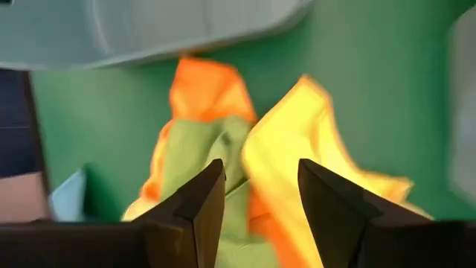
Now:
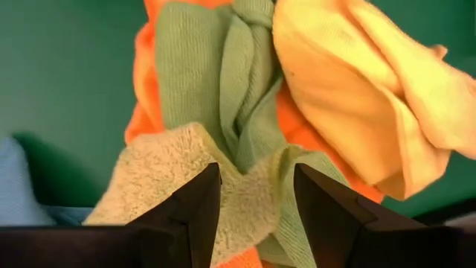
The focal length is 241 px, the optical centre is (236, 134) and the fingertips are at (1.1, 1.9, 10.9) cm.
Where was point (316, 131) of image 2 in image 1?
[275, 223]
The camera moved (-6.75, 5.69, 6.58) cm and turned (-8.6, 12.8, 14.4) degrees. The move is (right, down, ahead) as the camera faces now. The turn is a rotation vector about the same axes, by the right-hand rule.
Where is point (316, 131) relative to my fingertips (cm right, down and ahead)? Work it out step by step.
Same point in image 1: (275, 223)
Lens distortion: small
With the camera's turn undone = (275, 223) rotated by (8.6, -12.8, -14.4) degrees = (236, 178)
Parallax in x = 236 - 316 = -80 px
Pixels from centre = 236 - 236 = 0 px
Depth = (focal length * move right - pixels from centre * move ahead) / parallax = (241 * (-6.75) - 0 * 6.58) / (-80) = (-1626.75 - 0) / (-80) = -1626.75 / (-80) = 20.3 cm
Right of the camera = (x - centre x) * depth / focal length = (316 - 236) * 20.3 / 241 = 6.7 cm
Down from the camera = (y - centre y) * depth / focal length = (131 - 134) * 20.3 / 241 = -0.3 cm
Offset = (right, down, depth) - fingertips = (6.7, -0.3, 20.3) - (1.1, 1.9, 10.9) = (5.6, -2.2, 9.4) cm
Would the fingertips close on that exact spot? no
